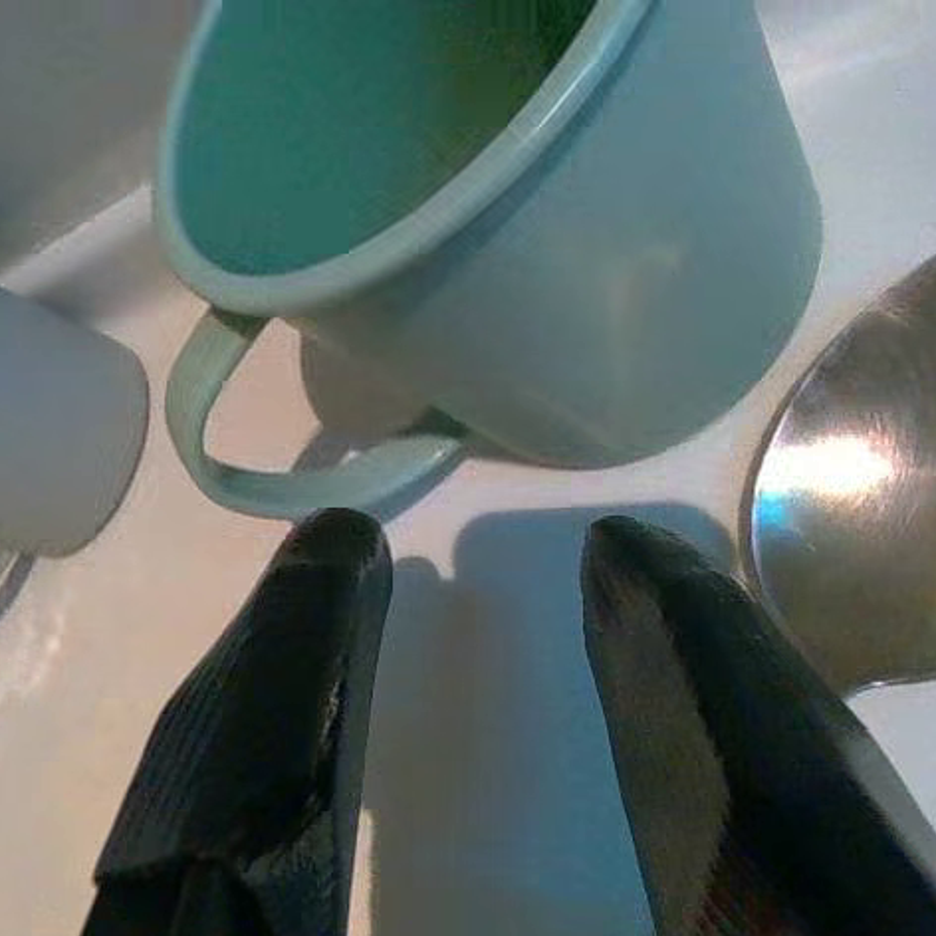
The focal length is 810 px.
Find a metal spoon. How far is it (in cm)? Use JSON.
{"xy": [899, 486], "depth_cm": 11.8}
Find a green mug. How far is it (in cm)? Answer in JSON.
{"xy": [534, 207], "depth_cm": 9.1}
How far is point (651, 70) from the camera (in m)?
0.090
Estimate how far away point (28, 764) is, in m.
0.248
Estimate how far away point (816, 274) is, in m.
0.138
